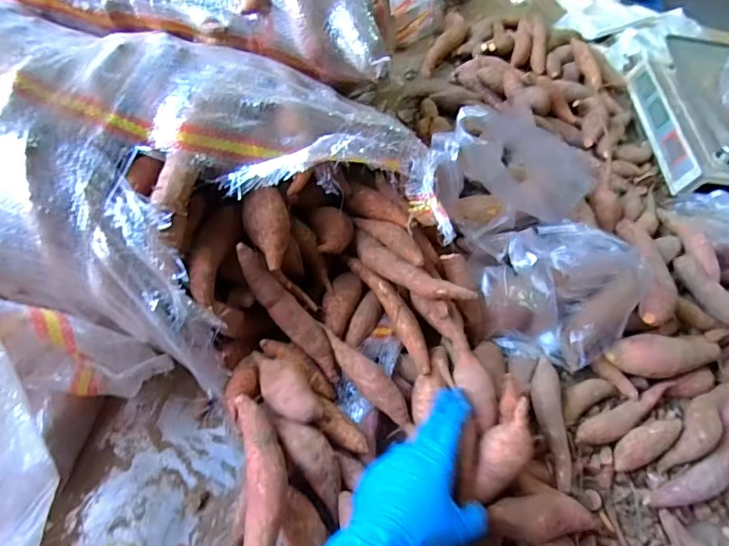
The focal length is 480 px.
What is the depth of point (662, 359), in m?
0.540
